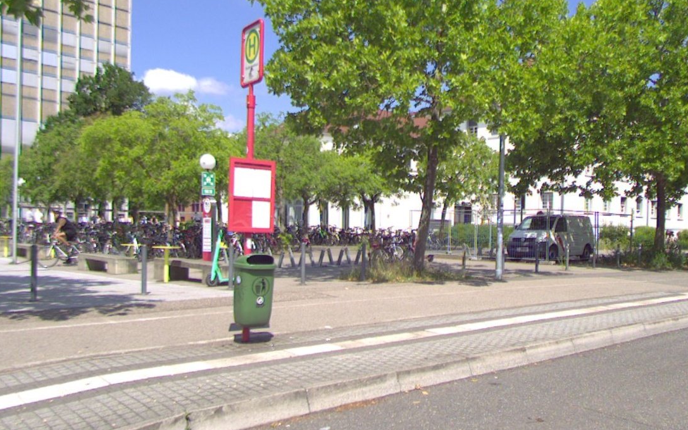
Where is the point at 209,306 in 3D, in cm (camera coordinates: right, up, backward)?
(-188, -123, -889)

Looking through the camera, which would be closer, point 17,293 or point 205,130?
point 17,293

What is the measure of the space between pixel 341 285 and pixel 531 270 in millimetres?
8187

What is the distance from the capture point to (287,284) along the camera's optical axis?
508 inches

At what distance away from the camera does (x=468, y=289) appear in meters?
12.2

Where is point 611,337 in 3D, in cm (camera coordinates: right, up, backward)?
(349, -153, -797)

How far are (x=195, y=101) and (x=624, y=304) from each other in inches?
720

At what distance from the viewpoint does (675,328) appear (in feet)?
30.2

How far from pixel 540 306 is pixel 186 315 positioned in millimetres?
5505

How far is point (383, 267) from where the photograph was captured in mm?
14884

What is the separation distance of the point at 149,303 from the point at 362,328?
335 centimetres

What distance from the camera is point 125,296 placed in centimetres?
1035

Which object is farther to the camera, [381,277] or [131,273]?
[131,273]

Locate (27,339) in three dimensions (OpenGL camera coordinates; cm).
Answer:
(-322, -122, -656)

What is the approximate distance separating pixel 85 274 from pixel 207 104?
9.37 m

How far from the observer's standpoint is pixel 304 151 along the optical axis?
3321 centimetres

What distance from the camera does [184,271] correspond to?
49.1 ft

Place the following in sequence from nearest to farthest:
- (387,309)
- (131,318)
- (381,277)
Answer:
(131,318) → (387,309) → (381,277)

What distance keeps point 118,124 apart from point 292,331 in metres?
17.7

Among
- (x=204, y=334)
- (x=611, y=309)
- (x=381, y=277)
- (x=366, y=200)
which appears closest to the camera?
(x=204, y=334)

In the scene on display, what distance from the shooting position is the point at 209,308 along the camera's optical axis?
8829 mm

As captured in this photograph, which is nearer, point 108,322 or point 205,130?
point 108,322

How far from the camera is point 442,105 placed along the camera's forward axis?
39.4 feet
